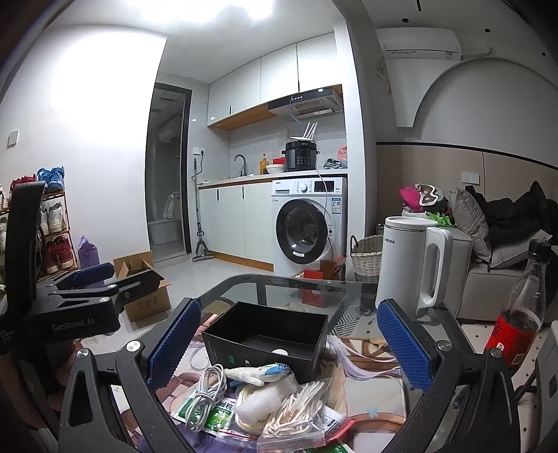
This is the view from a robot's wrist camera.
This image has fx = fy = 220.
From the camera's viewpoint, the farther of the spot at column 250, row 128 and the spot at column 134, row 224 is the spot at column 250, row 128.
From the viewpoint of this photo, the spot at column 258, row 322 is 0.39 meters away.
From the viewpoint of this photo, the spot at column 290, row 218 is 1.65 meters away.
The spot at column 337, row 136 sits 1.91 meters from the camera.
